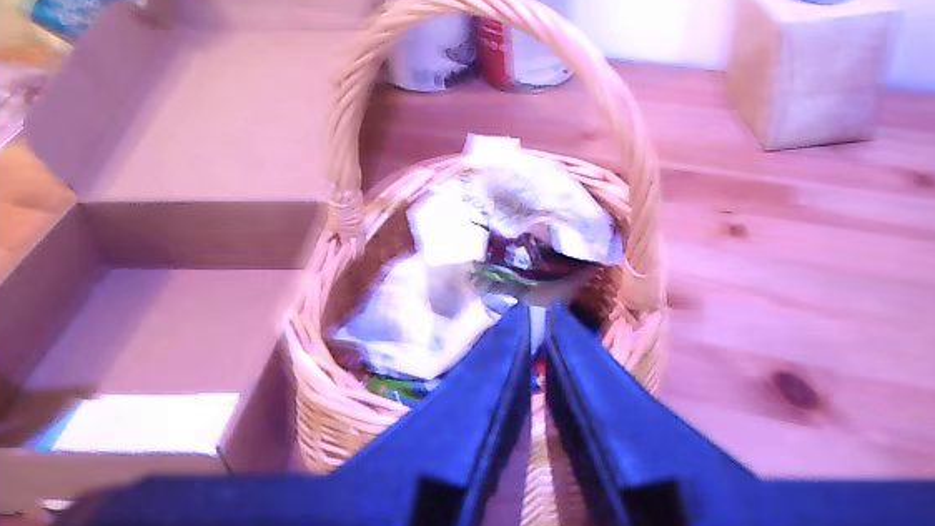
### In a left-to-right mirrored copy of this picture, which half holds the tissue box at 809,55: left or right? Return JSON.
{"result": "left"}

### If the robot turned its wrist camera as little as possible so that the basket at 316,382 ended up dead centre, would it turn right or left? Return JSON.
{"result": "left"}

